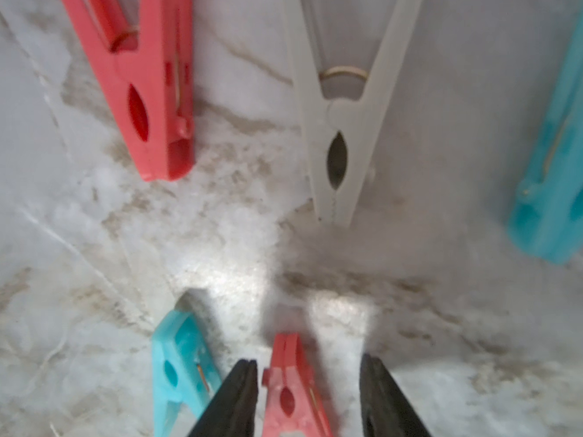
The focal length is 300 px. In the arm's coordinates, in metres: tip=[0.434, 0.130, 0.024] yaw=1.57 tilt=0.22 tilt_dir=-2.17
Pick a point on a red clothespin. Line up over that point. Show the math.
Red clothespin: pixel (295, 403)
Going straight down, the gripper lands at: (312, 374)
Offset right in the image ≈ -0.005 m
Offset up in the image ≈ -0.011 m
Image right, in the arm's axes = (cos(yaw), sin(yaw)) = (cos(1.57), sin(1.57)) = (0.001, 1.000)
Image up, in the arm's axes = (-sin(yaw), cos(yaw)) = (-1.000, 0.001)
Move = offset right · image right + offset up · image up = -0.005 · (0.001, 1.000) + (-0.011) · (-1.000, 0.001) = (0.011, -0.005) m
New position = tip + move = (0.434, 0.130) + (0.011, -0.005) = (0.445, 0.125) m
Distance to move = √(0.011² + (-0.005)²) = 0.012 m
Lined up to begin with (within 0.02 m)? 0.012 < 0.02, so yes
